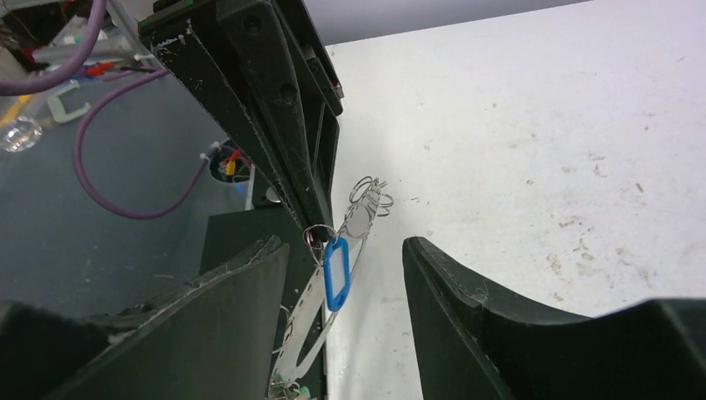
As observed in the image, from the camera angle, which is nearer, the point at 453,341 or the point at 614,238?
the point at 453,341

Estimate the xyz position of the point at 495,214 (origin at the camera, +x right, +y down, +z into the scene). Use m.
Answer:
(0.156, 0.016, 0.388)

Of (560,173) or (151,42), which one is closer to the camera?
(151,42)

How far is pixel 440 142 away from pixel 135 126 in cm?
47.5

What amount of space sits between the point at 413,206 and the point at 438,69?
0.27 m

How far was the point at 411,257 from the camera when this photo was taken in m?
0.13

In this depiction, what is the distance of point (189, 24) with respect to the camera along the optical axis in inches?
5.76

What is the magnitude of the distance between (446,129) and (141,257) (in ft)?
1.34

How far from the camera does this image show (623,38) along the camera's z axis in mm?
541

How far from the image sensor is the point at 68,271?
0.42 m

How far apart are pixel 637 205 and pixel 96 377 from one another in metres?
0.46

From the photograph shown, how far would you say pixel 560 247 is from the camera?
0.35 meters

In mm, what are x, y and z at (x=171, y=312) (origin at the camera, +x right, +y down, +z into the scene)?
(-36, 23, 72)

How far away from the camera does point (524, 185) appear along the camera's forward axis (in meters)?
0.41

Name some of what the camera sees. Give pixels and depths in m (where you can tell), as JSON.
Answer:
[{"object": "blue key", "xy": [335, 273], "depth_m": 0.198}, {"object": "keyring", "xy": [301, 329]}]

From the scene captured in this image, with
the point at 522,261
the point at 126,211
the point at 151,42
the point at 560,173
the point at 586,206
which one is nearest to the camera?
the point at 151,42

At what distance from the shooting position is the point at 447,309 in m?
0.09

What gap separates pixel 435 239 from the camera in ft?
1.25
